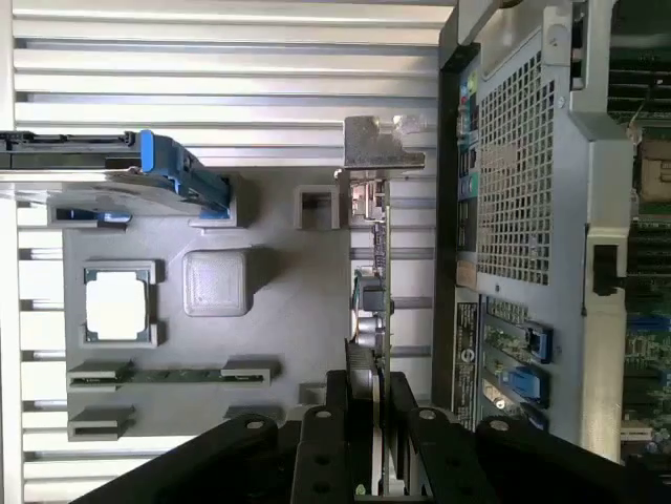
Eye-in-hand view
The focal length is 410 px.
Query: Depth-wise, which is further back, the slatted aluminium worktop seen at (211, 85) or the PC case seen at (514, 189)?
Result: The slatted aluminium worktop
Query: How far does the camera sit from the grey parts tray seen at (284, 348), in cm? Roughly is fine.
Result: 32cm
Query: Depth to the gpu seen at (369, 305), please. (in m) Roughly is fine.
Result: 0.14m
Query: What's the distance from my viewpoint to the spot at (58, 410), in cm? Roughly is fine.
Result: 32cm
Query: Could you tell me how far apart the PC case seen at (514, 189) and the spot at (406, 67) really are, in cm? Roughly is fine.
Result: 16cm
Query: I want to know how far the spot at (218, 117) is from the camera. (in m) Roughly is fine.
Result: 0.32m
